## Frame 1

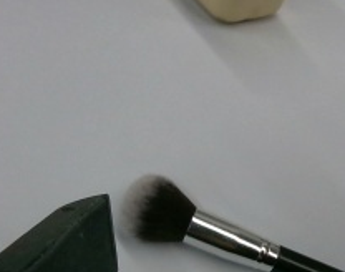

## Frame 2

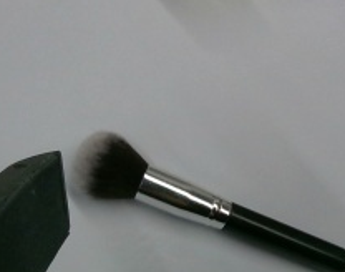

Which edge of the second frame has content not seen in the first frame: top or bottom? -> Bottom
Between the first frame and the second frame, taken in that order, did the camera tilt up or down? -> Down
